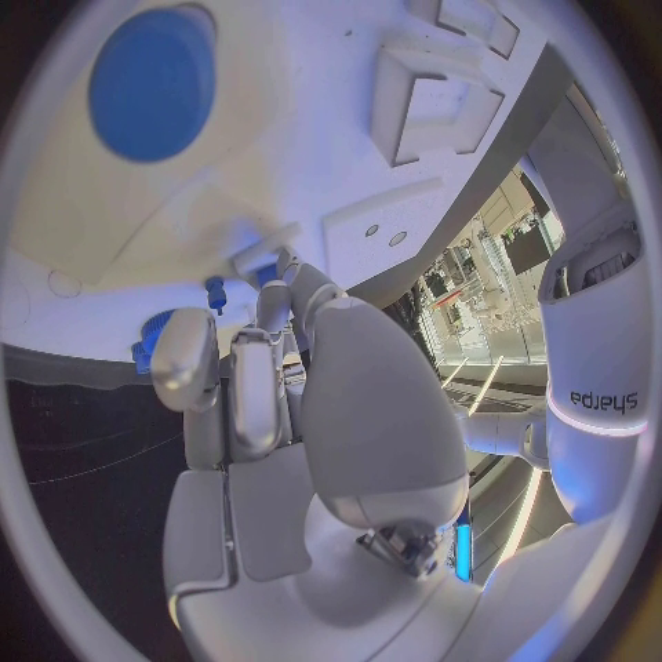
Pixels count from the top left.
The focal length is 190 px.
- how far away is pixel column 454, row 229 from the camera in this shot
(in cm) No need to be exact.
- Pixel column 454, row 229 sits about 24 cm away.
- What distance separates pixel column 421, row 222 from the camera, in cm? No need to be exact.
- Pixel column 421, row 222 sits about 17 cm away.
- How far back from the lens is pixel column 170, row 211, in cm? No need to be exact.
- It's about 6 cm away.
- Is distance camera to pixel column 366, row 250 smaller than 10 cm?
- No
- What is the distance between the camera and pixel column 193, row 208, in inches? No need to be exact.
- Estimated at 3 in.
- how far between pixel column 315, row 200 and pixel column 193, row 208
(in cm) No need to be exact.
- Around 7 cm, point to point.
